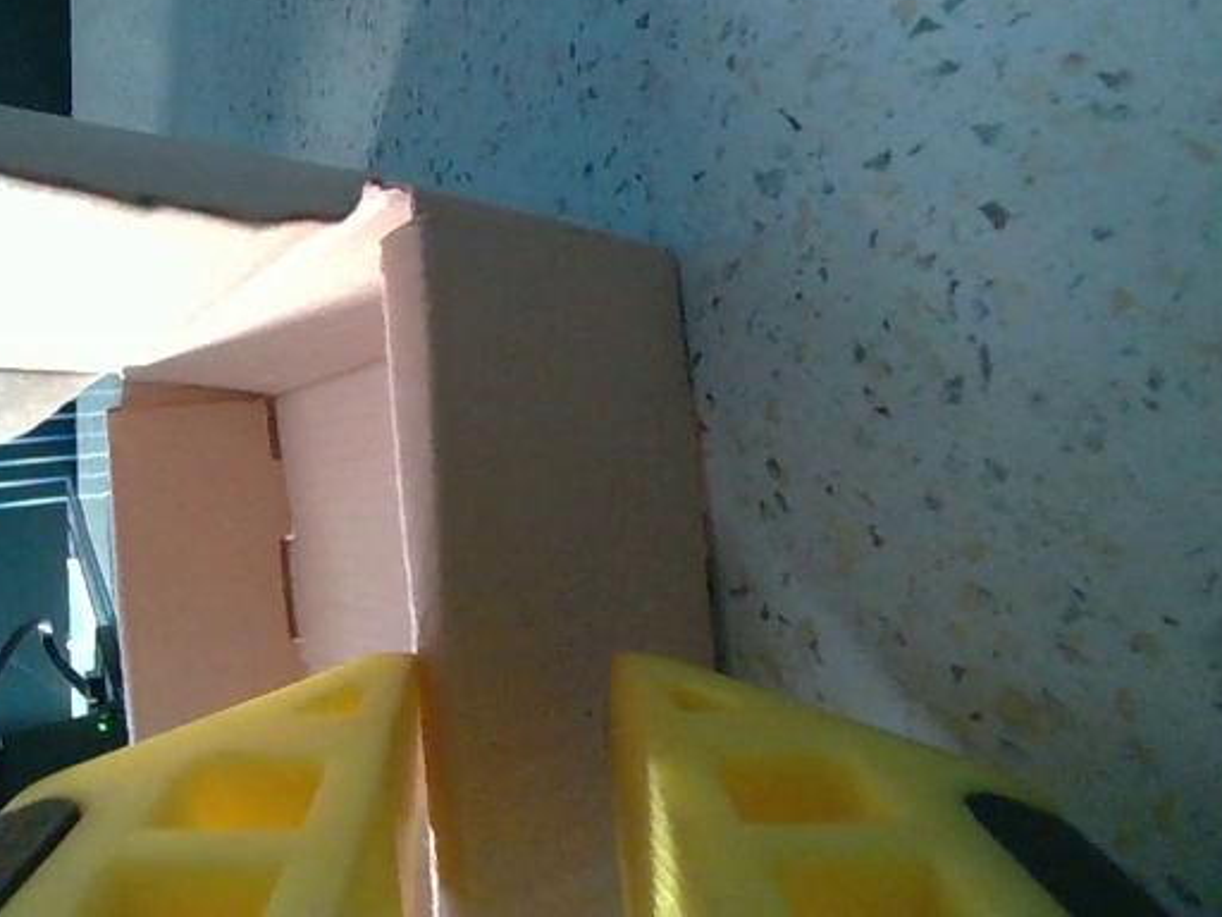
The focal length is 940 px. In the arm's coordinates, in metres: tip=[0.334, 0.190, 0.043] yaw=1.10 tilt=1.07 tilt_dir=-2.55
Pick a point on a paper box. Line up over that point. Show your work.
Paper box: at (545, 488)
Spot straight below the gripper: (513, 700)
Offset right in the image ≈ -0.005 m (measured in the arm's xy plane; from this camera angle, the point appears right of the landing spot)
Offset up in the image ≈ 0.020 m
Image right, in the arm's axes = (cos(yaw), sin(yaw)) = (cos(1.10), sin(1.10)) = (0.454, 0.891)
Image up, in the arm's axes = (-sin(yaw), cos(yaw)) = (-0.891, 0.454)
Move = offset right * image right + offset up * image up = -0.005 * (0.454, 0.891) + 0.020 * (-0.891, 0.454) = (-0.020, 0.005) m
Goal = tip + move = (0.334, 0.190) + (-0.020, 0.005) = (0.314, 0.195) m
Distance to move = sqrt((-0.020)^2 + 0.005^2) = 0.021 m
Lined up before moving (within 0.02 m)? 0.021 >= 0.02, so no
